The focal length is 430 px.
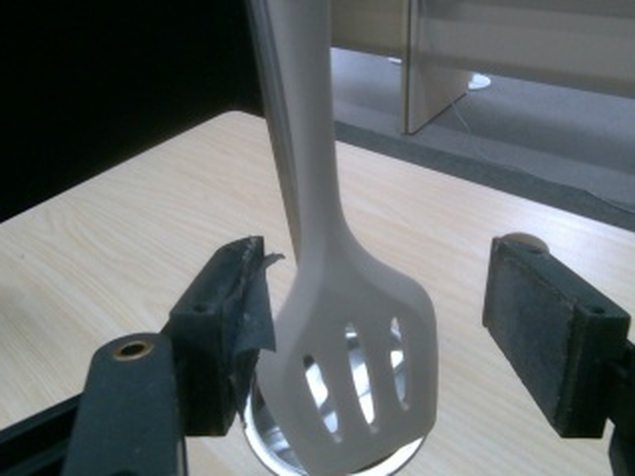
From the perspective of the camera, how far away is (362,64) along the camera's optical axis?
269.2 cm

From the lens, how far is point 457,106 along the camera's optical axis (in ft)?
7.044

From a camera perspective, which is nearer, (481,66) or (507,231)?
(507,231)

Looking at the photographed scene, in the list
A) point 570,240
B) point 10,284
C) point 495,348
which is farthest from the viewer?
point 10,284

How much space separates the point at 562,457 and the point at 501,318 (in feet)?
0.846

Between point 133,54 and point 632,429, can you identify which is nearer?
point 632,429

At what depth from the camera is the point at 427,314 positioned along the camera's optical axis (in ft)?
0.565

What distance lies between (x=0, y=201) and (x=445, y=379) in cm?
76.0

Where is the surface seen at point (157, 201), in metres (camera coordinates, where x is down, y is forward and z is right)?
(-0.047, 0.562, -0.204)

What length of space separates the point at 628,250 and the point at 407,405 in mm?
361

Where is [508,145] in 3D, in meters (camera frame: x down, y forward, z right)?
(-0.399, 1.824, 0.829)

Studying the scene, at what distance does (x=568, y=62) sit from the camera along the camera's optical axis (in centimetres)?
140.0

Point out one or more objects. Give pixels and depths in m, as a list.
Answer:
- spatula [354,328]: 0.167 m

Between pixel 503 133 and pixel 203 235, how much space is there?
69.18 inches

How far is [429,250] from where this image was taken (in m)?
0.442

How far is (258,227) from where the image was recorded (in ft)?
1.635

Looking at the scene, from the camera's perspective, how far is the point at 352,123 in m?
2.123

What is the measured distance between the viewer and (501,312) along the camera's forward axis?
9.3 centimetres
